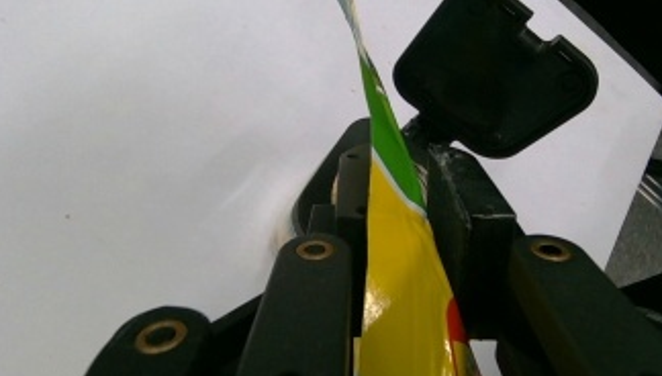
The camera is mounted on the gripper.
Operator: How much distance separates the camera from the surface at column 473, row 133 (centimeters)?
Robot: about 21.4 cm
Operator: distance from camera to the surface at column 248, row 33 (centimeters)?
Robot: about 30.9 cm
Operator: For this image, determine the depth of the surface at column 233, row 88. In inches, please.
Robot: about 11.6 in
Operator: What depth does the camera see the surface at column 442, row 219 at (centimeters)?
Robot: about 9.5 cm
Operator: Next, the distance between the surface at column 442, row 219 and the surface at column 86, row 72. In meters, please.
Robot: about 0.256 m
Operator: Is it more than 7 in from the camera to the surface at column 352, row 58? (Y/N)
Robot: Y
